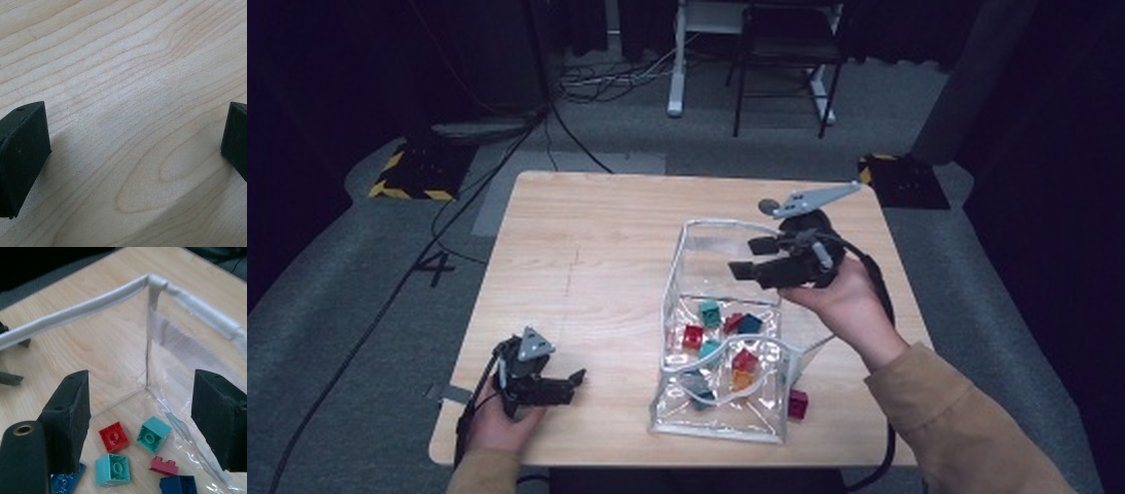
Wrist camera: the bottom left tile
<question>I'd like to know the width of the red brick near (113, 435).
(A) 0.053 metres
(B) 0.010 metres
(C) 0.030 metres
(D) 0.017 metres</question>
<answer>C</answer>
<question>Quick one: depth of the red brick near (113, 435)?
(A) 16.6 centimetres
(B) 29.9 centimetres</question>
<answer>B</answer>
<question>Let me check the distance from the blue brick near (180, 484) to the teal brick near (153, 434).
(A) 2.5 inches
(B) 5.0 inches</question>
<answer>A</answer>
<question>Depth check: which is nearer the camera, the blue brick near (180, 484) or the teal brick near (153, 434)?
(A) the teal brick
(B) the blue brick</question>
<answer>B</answer>
